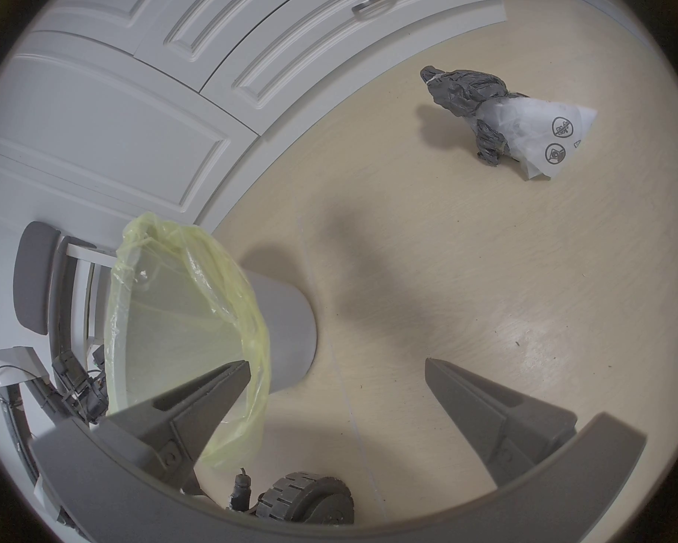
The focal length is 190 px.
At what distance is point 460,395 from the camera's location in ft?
0.20

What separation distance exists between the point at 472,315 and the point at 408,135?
10.93 inches

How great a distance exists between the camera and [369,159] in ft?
0.96

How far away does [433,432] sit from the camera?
16.3 centimetres

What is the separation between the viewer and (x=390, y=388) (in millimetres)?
204

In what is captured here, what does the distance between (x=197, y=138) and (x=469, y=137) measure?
55.4cm

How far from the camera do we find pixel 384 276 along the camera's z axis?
241 millimetres

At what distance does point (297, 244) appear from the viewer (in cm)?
34.6

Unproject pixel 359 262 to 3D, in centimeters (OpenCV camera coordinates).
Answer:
(2.9, -1.2, 26.6)

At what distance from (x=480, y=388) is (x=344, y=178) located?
1.097 ft

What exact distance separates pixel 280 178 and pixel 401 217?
1.131 feet

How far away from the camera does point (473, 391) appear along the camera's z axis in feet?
0.18

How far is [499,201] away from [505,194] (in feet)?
0.04

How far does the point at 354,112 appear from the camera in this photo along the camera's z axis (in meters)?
0.35

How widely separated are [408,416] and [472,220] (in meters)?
0.23

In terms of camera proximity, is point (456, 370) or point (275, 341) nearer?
point (456, 370)

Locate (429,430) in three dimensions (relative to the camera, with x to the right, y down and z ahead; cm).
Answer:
(10.1, 17.7, 16.7)

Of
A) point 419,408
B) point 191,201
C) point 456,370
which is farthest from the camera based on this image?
point 191,201

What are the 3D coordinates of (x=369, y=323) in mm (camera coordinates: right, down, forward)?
(39, 65, 239)

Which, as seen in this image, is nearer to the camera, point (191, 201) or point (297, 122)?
point (297, 122)

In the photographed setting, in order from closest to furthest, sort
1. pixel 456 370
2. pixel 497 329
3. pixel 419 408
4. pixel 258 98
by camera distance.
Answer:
1. pixel 456 370
2. pixel 497 329
3. pixel 419 408
4. pixel 258 98

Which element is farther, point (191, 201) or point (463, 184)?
point (191, 201)

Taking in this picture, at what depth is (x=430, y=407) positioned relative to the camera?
0.17 metres
